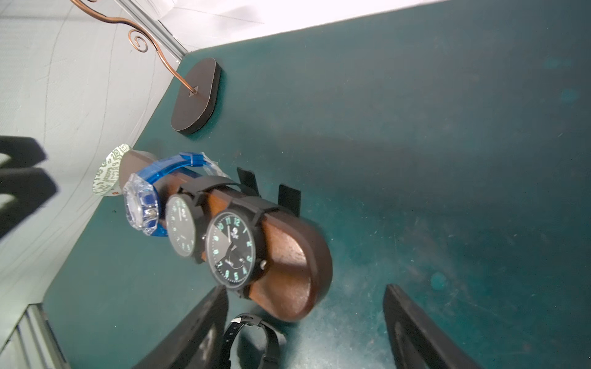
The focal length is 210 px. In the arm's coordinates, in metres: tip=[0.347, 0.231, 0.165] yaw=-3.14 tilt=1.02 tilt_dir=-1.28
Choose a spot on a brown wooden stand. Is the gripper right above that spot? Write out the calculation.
Brown wooden stand: pixel (294, 283)
Spot straight below the gripper: (304, 297)
Offset right in the image ≈ -0.005 m
Offset up in the image ≈ 0.006 m
Image right, in the arm's axes = (cos(yaw), sin(yaw)) = (cos(-3.14), sin(-3.14)) = (-1.000, -0.002)
Image up, in the arm's axes = (-sin(yaw), cos(yaw)) = (0.002, -1.000)
Move = offset right · image right + offset up · image up = -0.005 · (-1.000, -0.002) + 0.006 · (0.002, -1.000) = (0.005, -0.006) m
New position = tip + move = (0.347, 0.231) + (0.005, -0.006) = (0.352, 0.225) m
Length of the move = √(0.005² + (-0.006)²) = 0.008 m
Lined up (within 0.02 m)? 0.008 < 0.02, so yes
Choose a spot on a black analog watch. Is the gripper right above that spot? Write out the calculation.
Black analog watch: pixel (235, 237)
Spot straight below the gripper: (304, 297)
Offset right in the image ≈ -0.035 m
Offset up in the image ≈ 0.026 m
Image right, in the arm's axes = (cos(yaw), sin(yaw)) = (cos(-3.14), sin(-3.14)) = (-1.000, -0.002)
Image up, in the arm's axes = (-sin(yaw), cos(yaw)) = (0.002, -1.000)
Move = offset right · image right + offset up · image up = -0.035 · (-1.000, -0.002) + 0.026 · (0.002, -1.000) = (0.035, -0.026) m
New position = tip + move = (0.347, 0.231) + (0.035, -0.026) = (0.382, 0.205) m
Length of the move = √(0.035² + (-0.026)²) = 0.044 m
Lined up (within 0.02 m)? 0.044 ≥ 0.02, so no
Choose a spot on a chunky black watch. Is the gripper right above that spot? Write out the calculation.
Chunky black watch: pixel (245, 319)
Spot straight below the gripper: (304, 297)
Offset right in the image ≈ -0.136 m
Offset up in the image ≈ -0.022 m
Image right, in the arm's axes = (cos(yaw), sin(yaw)) = (cos(-3.14), sin(-3.14)) = (-1.000, -0.002)
Image up, in the arm's axes = (-sin(yaw), cos(yaw)) = (0.002, -1.000)
Move = offset right · image right + offset up · image up = -0.136 · (-1.000, -0.002) + (-0.022) · (0.002, -1.000) = (0.136, 0.022) m
New position = tip + move = (0.347, 0.231) + (0.136, 0.022) = (0.483, 0.253) m
Length of the move = √(0.136² + 0.022²) = 0.138 m
Lined up (within 0.02 m)? 0.138 ≥ 0.02, so no
